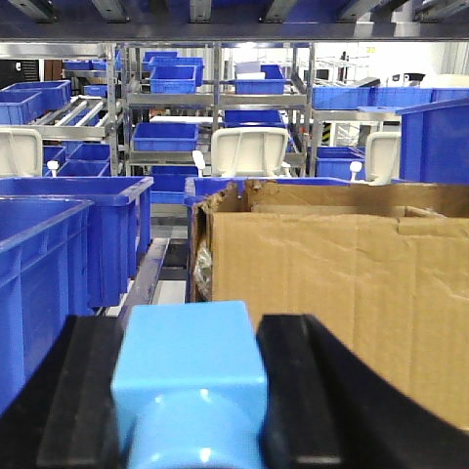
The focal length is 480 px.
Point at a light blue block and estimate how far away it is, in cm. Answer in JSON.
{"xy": [191, 383], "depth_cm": 8.7}
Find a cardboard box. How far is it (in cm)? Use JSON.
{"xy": [404, 285], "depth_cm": 34.4}
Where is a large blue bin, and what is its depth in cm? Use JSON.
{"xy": [451, 137], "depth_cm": 86.6}
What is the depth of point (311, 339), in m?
0.101
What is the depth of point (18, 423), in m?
0.077
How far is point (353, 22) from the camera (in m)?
0.895
